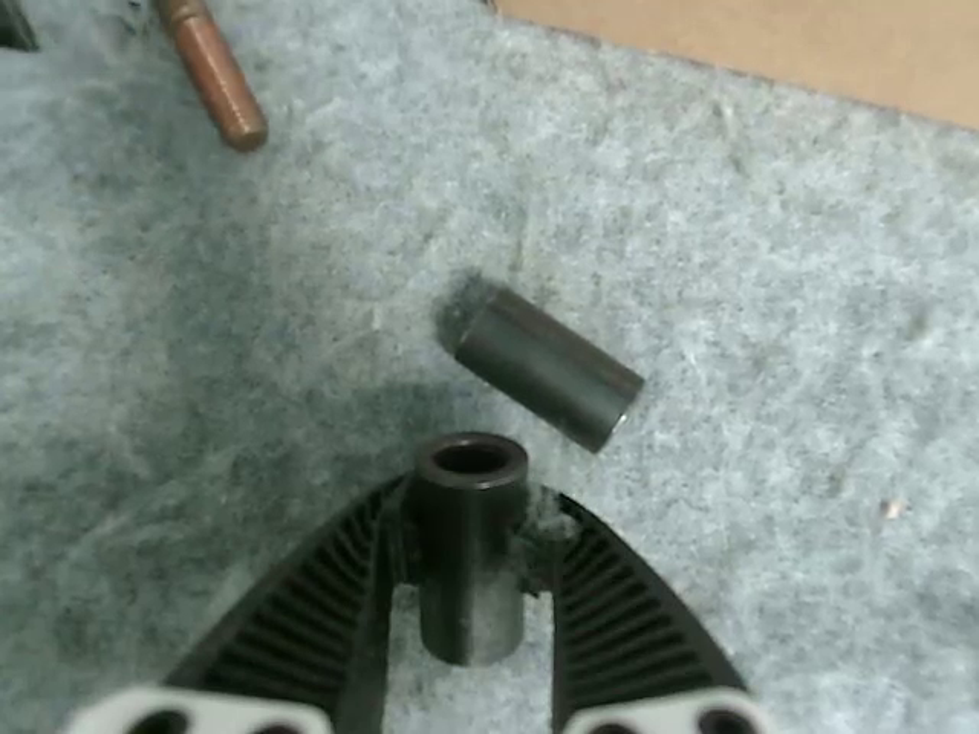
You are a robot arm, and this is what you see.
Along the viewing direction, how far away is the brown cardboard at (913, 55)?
approximately 6 in

